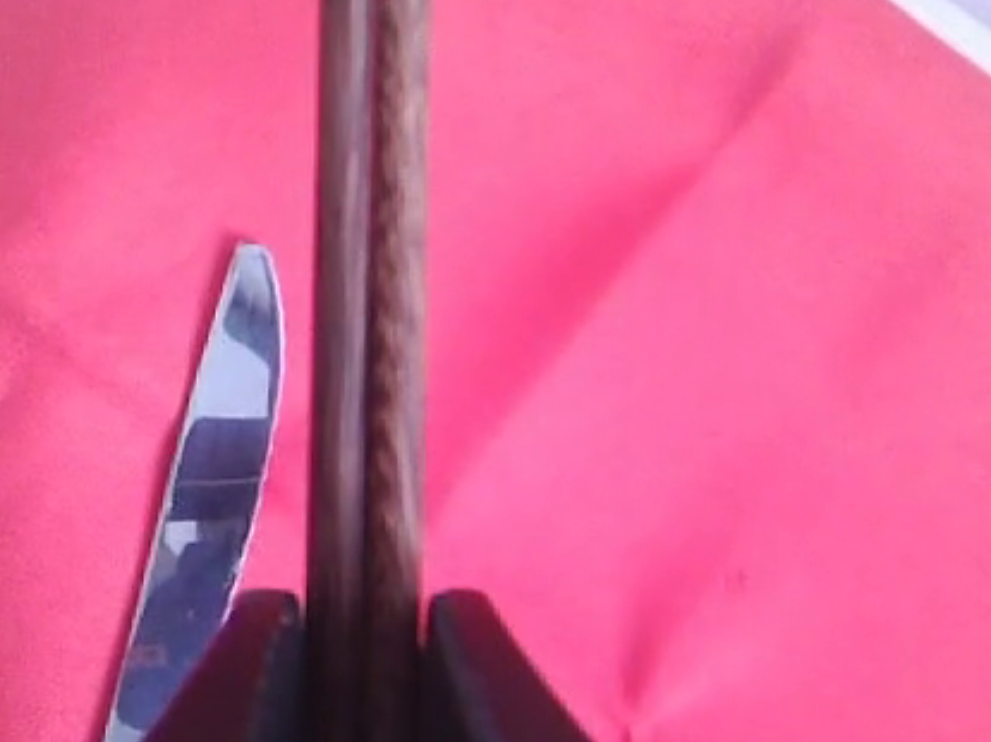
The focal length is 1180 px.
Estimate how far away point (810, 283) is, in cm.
22.0
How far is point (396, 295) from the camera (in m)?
0.098
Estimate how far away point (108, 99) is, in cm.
21.9
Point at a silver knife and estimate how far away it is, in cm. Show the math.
Pixel: (211, 494)
Opposite edges: (159, 512), (249, 535)
Span in the image = √((249 - 159)² + (535 - 512)²) = 93 px
True span ≈ 1.7 cm
Distance from the camera = focal length · true span / span in the image = 1180 · 1.7 / 93 = 21.6 cm
